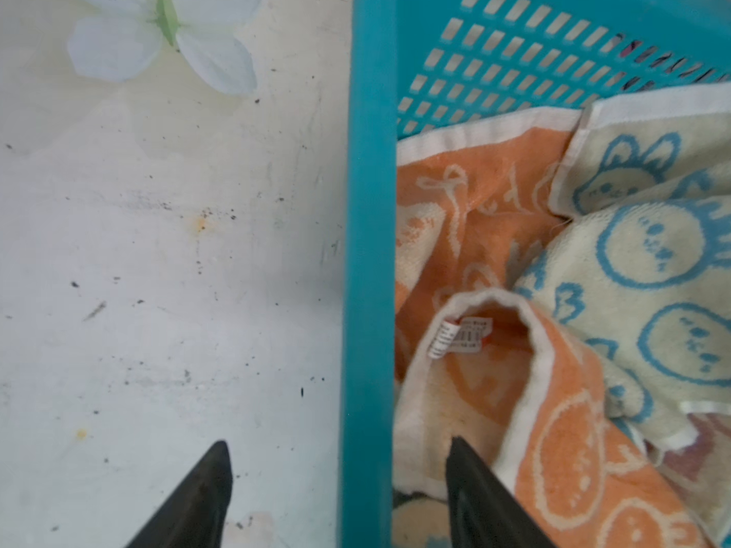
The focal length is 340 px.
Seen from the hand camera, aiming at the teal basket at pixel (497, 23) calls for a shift up.
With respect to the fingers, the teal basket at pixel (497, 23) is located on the right.
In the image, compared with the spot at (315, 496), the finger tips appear higher.
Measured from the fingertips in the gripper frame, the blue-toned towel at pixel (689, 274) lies 18.0 cm right, 0.3 cm up and 9.1 cm forward.
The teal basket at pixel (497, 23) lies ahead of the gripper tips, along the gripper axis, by 10.5 cm.
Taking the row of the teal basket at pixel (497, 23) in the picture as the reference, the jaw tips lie below it.
